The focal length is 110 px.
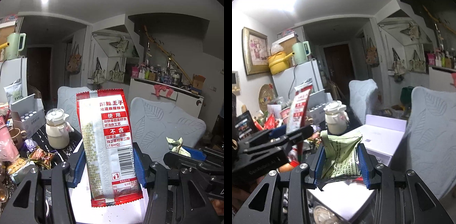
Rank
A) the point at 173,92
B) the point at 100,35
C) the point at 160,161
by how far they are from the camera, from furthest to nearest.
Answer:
the point at 100,35 > the point at 173,92 > the point at 160,161

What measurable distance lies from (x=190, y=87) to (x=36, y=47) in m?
4.12

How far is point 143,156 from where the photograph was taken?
0.291ft

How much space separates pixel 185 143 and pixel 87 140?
531 millimetres

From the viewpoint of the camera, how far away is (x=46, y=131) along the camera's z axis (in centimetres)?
35.6

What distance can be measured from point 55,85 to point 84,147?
3618 mm

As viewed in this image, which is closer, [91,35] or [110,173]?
[110,173]

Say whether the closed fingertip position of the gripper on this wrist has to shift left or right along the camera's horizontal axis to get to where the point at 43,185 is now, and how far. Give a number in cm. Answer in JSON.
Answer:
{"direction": "left", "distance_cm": 4.9}

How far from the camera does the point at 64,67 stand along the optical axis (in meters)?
2.64

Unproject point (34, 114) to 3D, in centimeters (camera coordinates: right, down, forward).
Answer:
(-41.6, 0.6, 45.5)

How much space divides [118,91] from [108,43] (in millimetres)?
2337

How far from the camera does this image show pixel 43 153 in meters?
0.31

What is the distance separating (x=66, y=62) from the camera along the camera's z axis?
8.328ft

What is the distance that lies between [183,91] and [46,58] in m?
3.85

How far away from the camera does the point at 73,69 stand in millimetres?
1960

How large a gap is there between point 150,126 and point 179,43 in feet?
5.88

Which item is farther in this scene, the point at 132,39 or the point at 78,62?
the point at 78,62

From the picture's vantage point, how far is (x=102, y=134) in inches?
4.06

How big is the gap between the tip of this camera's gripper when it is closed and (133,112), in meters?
0.48

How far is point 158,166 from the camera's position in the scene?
0.232ft

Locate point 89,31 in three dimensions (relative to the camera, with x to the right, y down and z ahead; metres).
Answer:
(-0.402, -1.478, 1.507)

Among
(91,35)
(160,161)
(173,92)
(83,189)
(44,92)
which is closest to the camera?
(83,189)

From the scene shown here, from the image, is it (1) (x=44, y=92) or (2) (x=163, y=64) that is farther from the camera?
(1) (x=44, y=92)

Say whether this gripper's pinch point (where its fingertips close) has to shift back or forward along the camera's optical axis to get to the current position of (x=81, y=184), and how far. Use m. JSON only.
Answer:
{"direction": "forward", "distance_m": 0.132}

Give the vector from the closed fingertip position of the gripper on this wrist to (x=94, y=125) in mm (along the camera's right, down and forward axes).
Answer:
(-13, -27, -23)

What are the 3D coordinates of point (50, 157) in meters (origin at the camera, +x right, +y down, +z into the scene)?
(-0.220, 0.164, 0.309)

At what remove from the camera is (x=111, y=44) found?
200.8cm
